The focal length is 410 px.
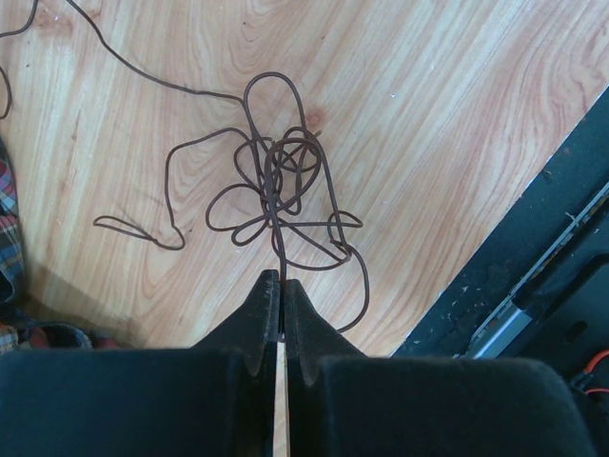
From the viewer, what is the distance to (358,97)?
0.218 meters

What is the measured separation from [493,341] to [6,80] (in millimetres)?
348

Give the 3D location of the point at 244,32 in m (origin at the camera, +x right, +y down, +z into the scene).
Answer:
(-0.033, -0.105, 0.219)

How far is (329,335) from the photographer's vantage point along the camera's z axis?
0.294 ft

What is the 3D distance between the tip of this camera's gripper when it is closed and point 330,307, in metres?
0.121

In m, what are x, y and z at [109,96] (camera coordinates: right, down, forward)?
(-0.120, -0.081, 0.247)

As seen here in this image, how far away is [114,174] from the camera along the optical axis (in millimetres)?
264

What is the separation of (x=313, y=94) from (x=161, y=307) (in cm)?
18.3

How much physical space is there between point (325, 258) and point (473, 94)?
0.119 meters

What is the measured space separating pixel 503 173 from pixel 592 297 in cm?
8.2

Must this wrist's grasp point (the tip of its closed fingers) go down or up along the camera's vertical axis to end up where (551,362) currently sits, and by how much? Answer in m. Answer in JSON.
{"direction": "down", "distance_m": 0.056}

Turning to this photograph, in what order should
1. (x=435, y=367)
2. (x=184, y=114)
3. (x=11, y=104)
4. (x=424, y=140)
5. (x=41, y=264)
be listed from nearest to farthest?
(x=435, y=367) < (x=424, y=140) < (x=184, y=114) < (x=11, y=104) < (x=41, y=264)

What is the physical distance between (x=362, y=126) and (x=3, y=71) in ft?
0.768

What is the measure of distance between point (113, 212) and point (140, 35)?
0.115m

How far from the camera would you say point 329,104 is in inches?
8.77

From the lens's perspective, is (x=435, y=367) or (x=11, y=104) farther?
(x=11, y=104)

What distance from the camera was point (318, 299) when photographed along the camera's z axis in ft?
0.865

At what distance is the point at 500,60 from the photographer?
0.200m

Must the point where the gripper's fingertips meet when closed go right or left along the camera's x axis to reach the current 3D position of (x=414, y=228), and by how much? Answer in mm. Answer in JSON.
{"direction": "right", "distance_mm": 70}

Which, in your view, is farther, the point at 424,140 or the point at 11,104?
the point at 11,104

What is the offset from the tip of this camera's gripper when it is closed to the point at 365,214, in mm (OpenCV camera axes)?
(43, -28, 89)

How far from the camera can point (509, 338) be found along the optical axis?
9.60 inches

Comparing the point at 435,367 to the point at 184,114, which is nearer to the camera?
the point at 435,367

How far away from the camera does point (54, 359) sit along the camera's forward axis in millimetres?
33

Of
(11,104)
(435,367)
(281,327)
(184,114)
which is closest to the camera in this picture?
(435,367)

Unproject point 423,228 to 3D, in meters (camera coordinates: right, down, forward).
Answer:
(0.067, 0.000, 0.234)

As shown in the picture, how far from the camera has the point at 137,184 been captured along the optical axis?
0.263 meters
